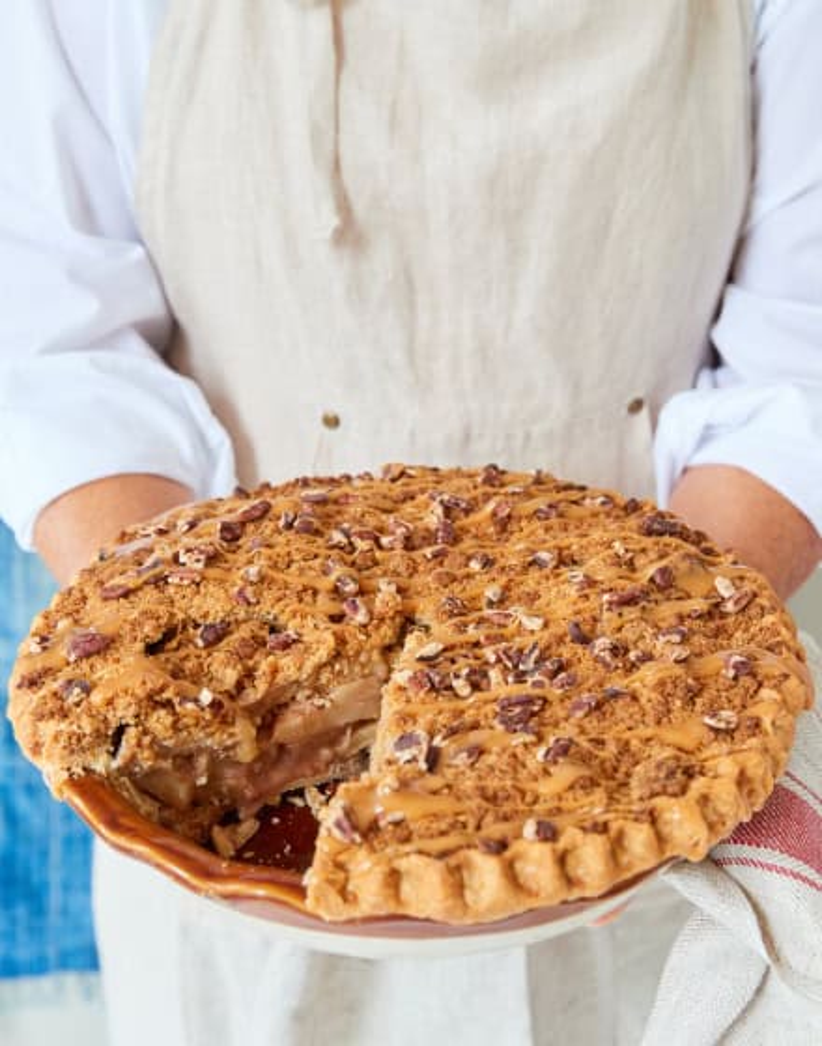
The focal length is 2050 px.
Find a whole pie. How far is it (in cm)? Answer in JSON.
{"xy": [426, 684], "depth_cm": 65.3}
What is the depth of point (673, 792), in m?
0.613
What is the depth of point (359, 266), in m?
0.835
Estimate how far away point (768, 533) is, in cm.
81.5
